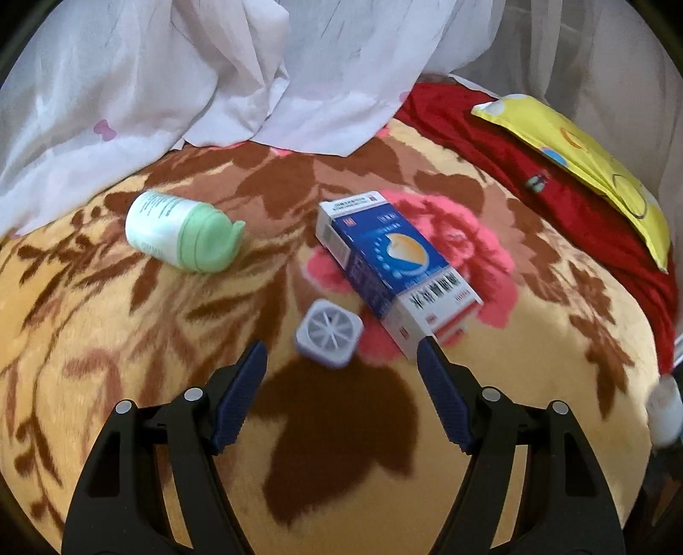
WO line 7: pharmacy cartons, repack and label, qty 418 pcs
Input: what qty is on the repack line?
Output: 418 pcs
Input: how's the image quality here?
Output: decently lit, slightly soft, dark corners
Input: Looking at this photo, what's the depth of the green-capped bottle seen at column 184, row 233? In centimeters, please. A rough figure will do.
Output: 14 centimetres.
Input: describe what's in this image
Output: A two-fingered gripper is over a floral blanket with a green-and-white bottle, a small whitish square item and a blue-and-white box on it, with sheer white fabric and a yellow pillow behind.
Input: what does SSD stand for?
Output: solid-state drive
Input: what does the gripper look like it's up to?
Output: It looks like it's moving in to pick up one of the small items on the blanket.
